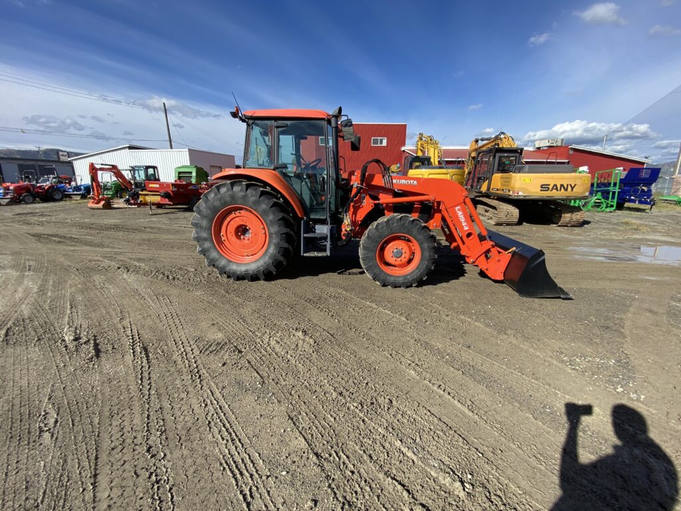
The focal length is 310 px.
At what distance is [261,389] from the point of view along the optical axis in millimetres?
2420

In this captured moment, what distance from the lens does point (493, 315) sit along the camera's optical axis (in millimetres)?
3680

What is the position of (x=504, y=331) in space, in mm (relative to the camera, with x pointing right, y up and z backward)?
(1739, -801, -3322)

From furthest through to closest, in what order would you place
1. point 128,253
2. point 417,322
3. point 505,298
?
point 128,253 > point 505,298 > point 417,322

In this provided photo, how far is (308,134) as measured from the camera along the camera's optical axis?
4781 mm

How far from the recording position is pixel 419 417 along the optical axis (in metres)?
2.16

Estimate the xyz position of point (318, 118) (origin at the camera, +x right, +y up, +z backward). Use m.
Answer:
(-0.32, 2.05, -4.67)

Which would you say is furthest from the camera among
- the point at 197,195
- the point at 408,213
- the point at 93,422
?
the point at 197,195

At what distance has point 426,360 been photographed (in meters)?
2.80

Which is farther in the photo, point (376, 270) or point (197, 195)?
point (197, 195)

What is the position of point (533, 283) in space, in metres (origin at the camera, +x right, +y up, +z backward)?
(2.51, -0.37, -4.08)

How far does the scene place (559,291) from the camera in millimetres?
4191

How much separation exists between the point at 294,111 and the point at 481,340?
4.04 m

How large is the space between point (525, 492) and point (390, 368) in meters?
1.20

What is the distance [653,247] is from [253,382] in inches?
390

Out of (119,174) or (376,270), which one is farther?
(119,174)

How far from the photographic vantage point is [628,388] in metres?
2.45

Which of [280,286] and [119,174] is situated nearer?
[280,286]

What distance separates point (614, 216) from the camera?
13.3m

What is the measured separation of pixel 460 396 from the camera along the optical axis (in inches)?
92.7

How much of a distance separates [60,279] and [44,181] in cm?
2467

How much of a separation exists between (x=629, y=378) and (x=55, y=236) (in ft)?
37.2

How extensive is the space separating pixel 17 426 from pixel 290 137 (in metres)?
4.25
